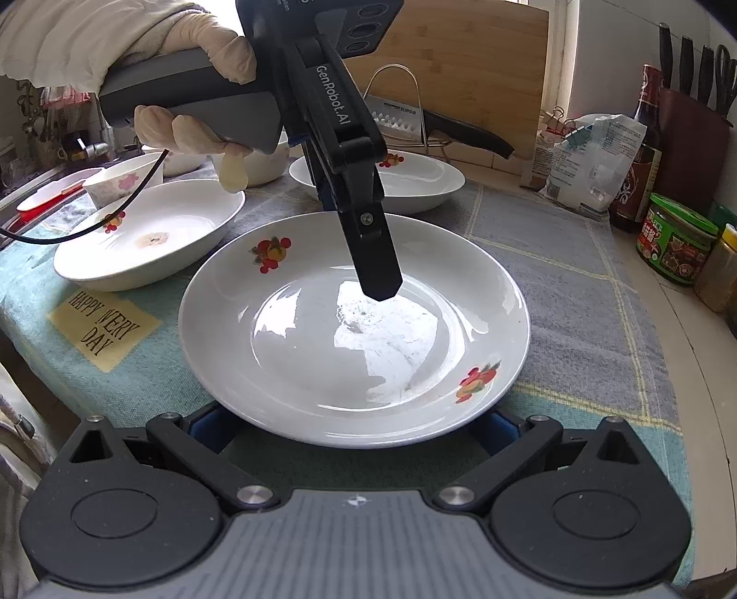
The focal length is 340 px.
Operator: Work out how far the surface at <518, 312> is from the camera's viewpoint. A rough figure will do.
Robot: 15 cm
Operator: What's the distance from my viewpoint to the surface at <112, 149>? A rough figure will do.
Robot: 60 cm
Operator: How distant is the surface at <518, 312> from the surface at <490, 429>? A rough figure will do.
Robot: 6 cm
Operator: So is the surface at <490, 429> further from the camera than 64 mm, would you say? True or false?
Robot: true
